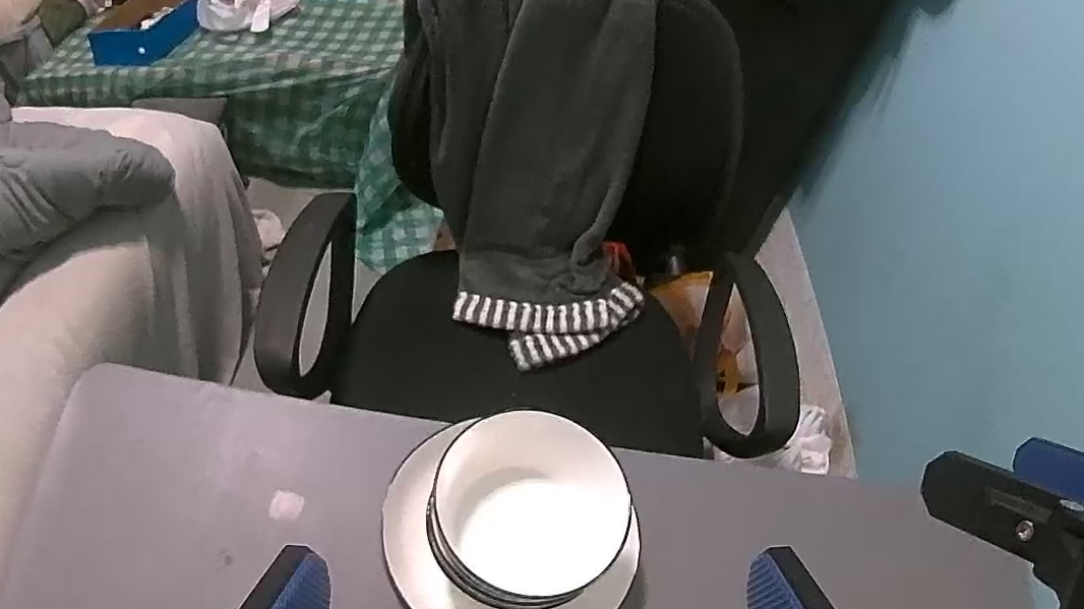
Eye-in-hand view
The true width of the small bowl at (x=530, y=507) is 10.8 cm.
